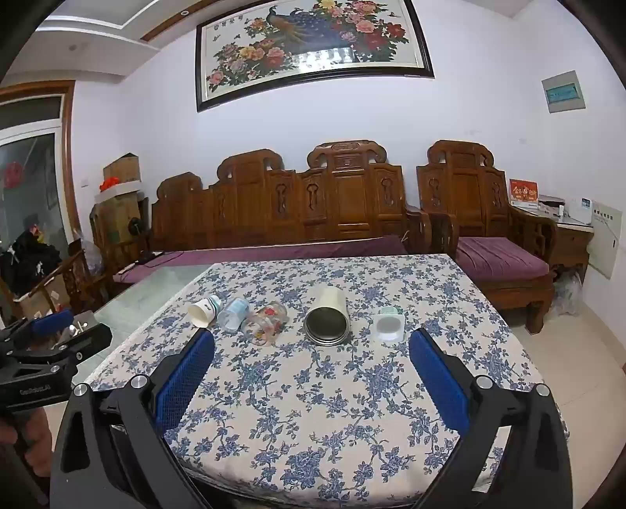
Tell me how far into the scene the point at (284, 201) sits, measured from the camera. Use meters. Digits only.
1.59
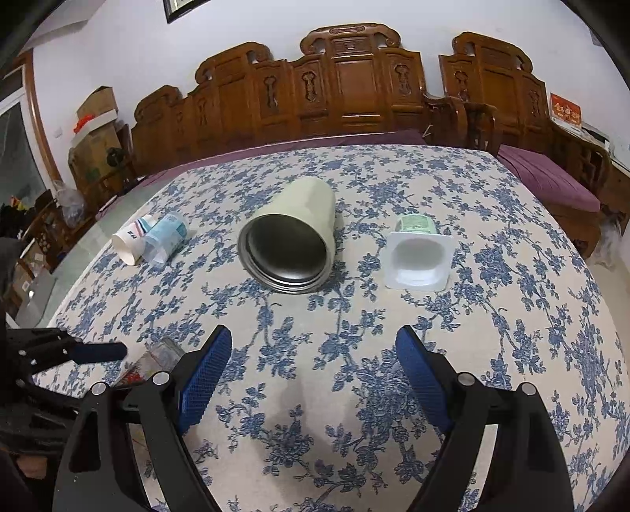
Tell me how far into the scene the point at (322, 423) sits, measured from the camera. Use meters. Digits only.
0.15
